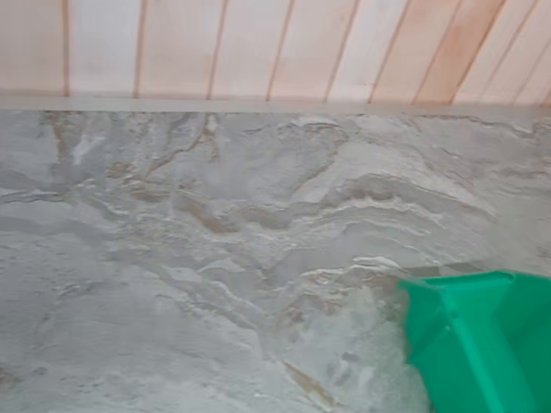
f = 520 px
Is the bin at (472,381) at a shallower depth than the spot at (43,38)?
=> yes
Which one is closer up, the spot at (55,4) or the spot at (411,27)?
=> the spot at (55,4)
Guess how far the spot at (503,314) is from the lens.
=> 459 mm
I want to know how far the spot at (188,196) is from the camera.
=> 477 mm
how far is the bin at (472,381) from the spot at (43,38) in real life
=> 451 mm
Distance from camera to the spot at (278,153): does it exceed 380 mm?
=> yes
